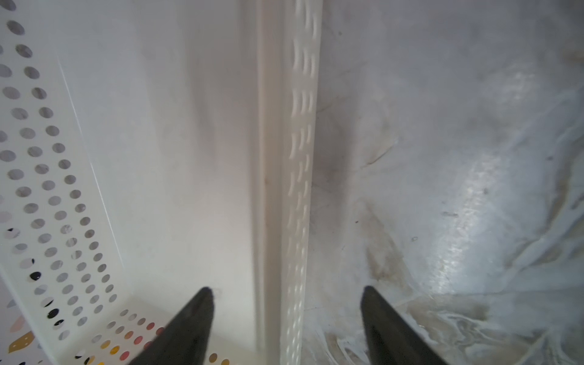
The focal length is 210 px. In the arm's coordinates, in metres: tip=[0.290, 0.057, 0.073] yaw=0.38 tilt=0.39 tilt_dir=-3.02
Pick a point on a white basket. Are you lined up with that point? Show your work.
White basket: pixel (159, 99)
Spot straight below the gripper: (320, 226)
Error right in the image ≈ -0.135 m
Error up in the image ≈ 0.080 m
Image right, in the arm's axes = (cos(yaw), sin(yaw)) = (cos(0.38), sin(0.38)) = (0.929, 0.371)
Image up, in the arm's axes = (-sin(yaw), cos(yaw)) = (-0.371, 0.929)
Move = error right × image right + error up × image up = -0.135 × (0.929, 0.371) + 0.080 × (-0.371, 0.929) = (-0.155, 0.024) m
New position = tip + move = (0.290, 0.057) + (-0.155, 0.024) = (0.135, 0.081) m
Distance to move = √((-0.155)² + 0.024²) = 0.157 m
Lined up (within 0.02 m)? 0.157 ≥ 0.02, so no
